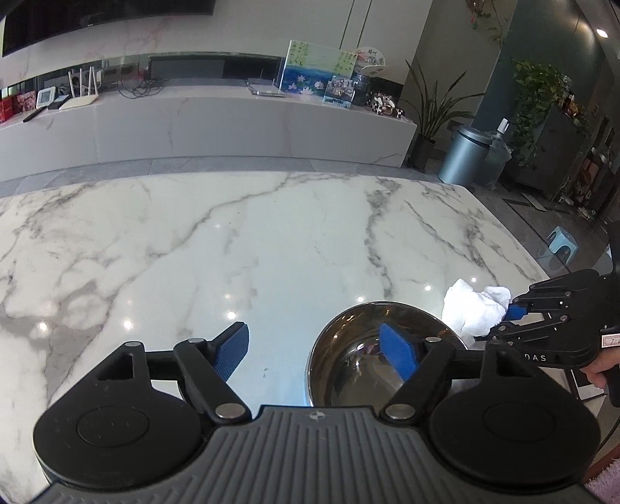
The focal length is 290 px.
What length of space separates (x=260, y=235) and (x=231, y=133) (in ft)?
3.607

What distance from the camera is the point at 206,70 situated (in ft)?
3.964

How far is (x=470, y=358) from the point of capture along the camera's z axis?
3.38 inches

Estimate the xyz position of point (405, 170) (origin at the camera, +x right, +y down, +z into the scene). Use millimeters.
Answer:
(570, -556, 1715)

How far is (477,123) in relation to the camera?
185.8 cm

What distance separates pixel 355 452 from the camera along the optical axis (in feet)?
0.145

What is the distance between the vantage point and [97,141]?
3.166 feet

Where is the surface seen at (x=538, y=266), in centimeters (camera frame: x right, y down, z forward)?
(46.2, 1.7, 47.0)

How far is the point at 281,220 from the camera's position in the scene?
36.9 centimetres

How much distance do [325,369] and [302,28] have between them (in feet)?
5.173

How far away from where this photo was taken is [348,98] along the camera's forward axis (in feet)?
4.364

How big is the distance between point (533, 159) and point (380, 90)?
1.679 metres

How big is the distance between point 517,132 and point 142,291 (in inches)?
108.34

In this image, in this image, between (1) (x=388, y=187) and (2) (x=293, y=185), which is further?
(1) (x=388, y=187)

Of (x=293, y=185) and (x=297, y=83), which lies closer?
(x=293, y=185)

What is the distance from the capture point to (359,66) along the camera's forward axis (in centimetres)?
134.1

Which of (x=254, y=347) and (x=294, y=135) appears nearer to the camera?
(x=254, y=347)

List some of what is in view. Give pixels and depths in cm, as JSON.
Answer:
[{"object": "metal bin", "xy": [463, 155], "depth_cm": 158.3}, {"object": "long white counter", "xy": [213, 124], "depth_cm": 116.6}, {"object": "small blue stool", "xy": [558, 248], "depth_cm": 150.6}]
